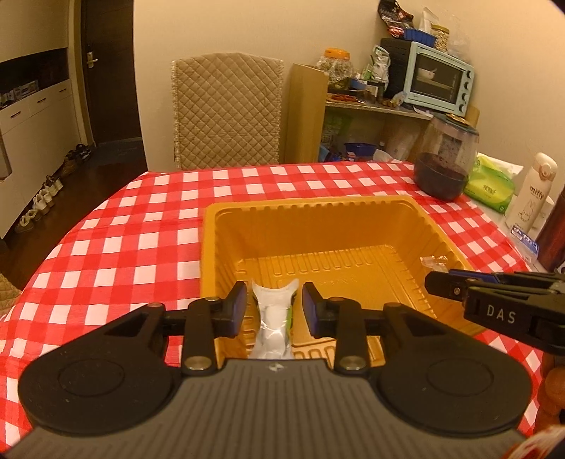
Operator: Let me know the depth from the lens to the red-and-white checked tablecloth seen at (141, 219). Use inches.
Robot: about 14.1 in
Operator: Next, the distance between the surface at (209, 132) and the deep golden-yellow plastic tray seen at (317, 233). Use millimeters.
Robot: about 813 mm
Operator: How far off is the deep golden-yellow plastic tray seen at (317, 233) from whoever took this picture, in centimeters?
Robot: about 31.9 cm
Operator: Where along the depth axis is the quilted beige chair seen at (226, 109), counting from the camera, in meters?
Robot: about 0.943 m
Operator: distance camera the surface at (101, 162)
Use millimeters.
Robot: about 2166 mm
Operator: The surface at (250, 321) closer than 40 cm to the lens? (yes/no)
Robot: yes
